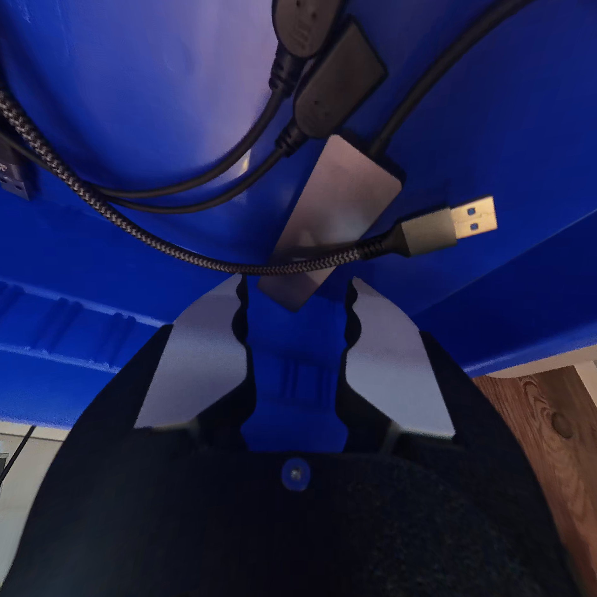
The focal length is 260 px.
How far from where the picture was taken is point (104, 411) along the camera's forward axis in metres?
0.06

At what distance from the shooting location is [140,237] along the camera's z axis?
126mm

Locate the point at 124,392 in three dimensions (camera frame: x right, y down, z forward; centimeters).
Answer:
(-4.6, 2.5, 6.8)

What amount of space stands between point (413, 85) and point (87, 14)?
101 millimetres

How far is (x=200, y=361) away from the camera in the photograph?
77 mm

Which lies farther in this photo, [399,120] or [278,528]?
[399,120]

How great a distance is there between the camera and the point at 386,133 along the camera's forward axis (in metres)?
0.09

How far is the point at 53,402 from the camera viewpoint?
10.6 centimetres

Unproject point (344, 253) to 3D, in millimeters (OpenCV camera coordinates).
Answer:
(20, -20, 114)

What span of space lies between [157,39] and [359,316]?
113 mm

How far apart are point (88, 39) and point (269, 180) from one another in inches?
2.80

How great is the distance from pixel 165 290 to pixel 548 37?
0.18m

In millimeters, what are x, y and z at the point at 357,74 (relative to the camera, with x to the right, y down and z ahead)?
(17, -65, 74)

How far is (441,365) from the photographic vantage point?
78mm

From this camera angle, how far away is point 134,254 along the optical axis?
144 millimetres

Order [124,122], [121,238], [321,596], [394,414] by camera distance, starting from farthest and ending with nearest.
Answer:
[121,238]
[124,122]
[394,414]
[321,596]

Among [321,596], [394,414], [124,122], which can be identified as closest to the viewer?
[321,596]

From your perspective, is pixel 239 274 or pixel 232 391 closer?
pixel 232 391

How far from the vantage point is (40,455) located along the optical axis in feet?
10.64

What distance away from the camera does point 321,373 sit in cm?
16.2

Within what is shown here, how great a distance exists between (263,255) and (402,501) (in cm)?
13.3

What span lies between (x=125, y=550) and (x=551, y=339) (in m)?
0.16

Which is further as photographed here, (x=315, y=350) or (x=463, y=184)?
(x=315, y=350)
